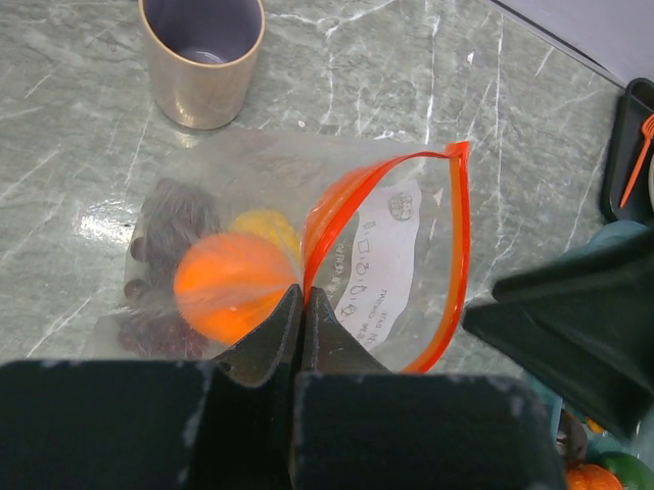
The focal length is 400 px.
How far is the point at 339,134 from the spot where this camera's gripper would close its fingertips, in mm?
317

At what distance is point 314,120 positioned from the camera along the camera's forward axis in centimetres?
42.5

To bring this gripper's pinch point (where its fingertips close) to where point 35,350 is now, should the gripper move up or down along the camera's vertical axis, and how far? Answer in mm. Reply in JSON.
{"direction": "down", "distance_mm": 65}

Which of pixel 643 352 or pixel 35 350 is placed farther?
pixel 35 350

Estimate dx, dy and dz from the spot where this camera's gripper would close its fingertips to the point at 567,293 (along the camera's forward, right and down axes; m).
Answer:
(0.023, 0.111, 0.002)

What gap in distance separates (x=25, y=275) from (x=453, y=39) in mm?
529

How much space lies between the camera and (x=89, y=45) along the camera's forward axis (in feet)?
1.181

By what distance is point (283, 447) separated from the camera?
62 mm

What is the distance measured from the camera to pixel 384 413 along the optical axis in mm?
31

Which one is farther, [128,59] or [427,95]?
[427,95]

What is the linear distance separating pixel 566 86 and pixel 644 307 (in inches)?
20.54

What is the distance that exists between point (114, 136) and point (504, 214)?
0.437 metres

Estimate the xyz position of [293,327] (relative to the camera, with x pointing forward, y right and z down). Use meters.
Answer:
(0.102, -0.008, 0.020)

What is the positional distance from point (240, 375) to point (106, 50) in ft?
1.324

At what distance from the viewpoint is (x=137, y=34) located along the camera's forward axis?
0.376m

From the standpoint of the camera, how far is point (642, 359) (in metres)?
0.159

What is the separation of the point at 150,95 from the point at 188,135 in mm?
50

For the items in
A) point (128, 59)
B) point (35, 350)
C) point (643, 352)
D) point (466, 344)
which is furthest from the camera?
point (466, 344)

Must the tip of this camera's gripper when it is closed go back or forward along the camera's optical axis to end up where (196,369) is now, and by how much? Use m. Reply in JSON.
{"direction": "back", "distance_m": 0.114}

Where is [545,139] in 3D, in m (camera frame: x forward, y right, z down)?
(0.533, 0.295, -0.146)

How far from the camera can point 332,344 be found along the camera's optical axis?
90 mm

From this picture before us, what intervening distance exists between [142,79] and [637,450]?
72.7cm

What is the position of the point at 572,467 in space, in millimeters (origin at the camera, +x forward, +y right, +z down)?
(416, 260, 231)

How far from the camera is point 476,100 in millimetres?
502

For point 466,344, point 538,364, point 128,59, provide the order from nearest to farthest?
point 538,364
point 128,59
point 466,344

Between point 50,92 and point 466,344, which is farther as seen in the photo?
point 466,344

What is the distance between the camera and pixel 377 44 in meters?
0.464
